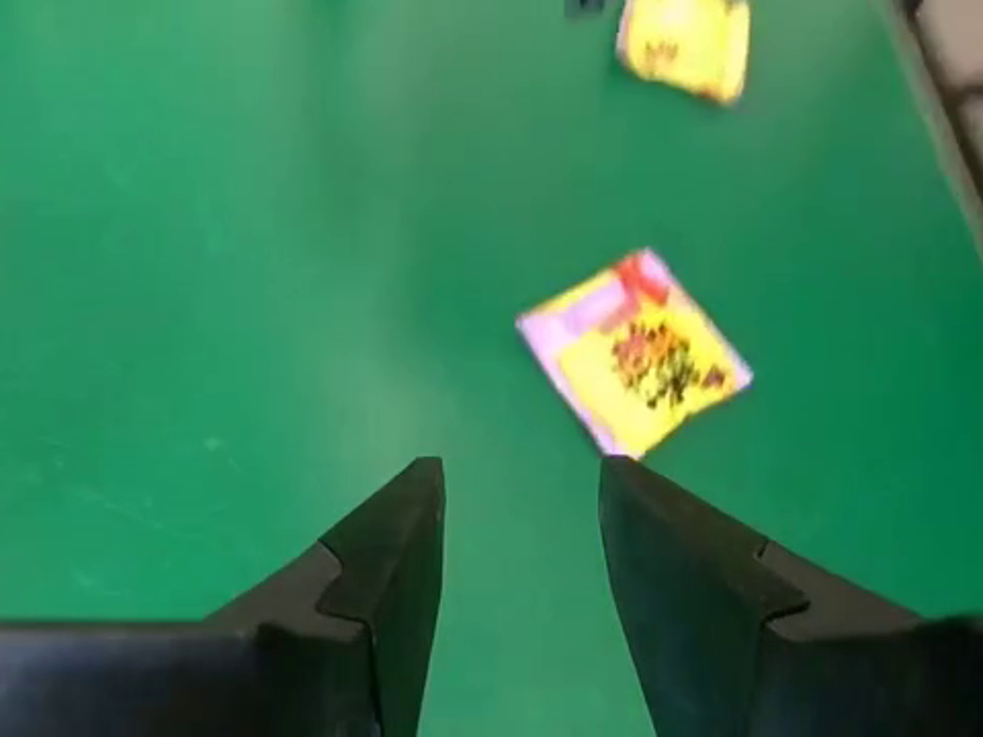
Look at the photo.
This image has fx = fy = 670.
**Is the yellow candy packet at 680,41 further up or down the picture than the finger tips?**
Up.

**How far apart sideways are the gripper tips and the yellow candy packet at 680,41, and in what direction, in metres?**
Right 0.109 metres.

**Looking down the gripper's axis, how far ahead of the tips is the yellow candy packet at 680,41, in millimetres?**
Roughly 319 millimetres.

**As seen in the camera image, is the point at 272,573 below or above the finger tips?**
Below.

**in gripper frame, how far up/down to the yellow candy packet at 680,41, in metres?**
Up 0.105 metres.

